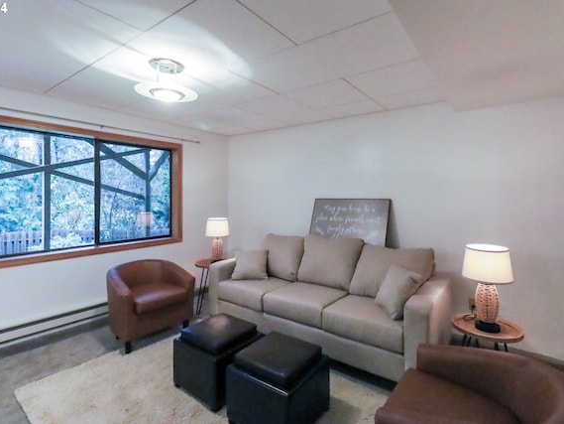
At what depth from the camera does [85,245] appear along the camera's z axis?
3422 millimetres

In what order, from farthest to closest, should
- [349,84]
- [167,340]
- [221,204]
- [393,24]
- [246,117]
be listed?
[221,204], [246,117], [167,340], [349,84], [393,24]

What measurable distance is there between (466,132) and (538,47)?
134 cm

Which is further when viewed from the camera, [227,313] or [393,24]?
[227,313]

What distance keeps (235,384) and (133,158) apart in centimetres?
313

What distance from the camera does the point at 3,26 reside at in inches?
66.2

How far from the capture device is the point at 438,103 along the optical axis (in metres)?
3.00

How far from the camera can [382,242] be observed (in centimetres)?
323

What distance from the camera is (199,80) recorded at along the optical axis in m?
2.47

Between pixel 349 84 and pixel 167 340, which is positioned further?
pixel 167 340

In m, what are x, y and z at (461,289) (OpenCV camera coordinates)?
(1.74, 0.75, 2.91)

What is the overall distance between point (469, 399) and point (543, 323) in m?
1.67

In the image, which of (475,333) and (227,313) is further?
(227,313)

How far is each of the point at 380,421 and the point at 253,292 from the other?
1.81 metres

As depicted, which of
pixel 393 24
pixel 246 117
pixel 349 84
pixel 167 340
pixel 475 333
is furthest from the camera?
pixel 246 117

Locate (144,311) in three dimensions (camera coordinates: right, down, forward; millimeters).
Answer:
(-1283, 922, 2765)

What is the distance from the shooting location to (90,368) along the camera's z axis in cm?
247

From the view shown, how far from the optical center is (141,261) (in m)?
3.38

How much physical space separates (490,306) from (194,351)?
2.17m

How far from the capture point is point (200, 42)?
1.83 m

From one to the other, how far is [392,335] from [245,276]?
5.49 feet

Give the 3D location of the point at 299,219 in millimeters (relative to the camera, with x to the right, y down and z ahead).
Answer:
(240, 107, 4033)

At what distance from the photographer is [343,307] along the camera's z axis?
256 centimetres
